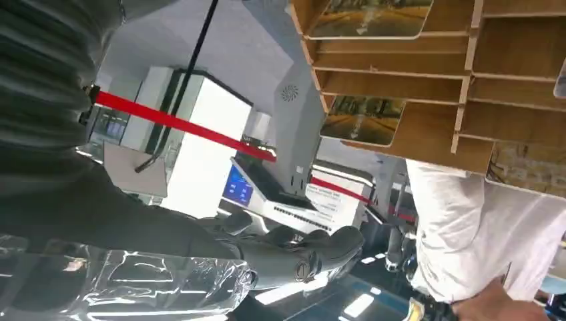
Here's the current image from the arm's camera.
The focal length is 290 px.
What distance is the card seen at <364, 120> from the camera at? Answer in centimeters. 18.1 cm
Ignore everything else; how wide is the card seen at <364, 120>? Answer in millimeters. 44 mm
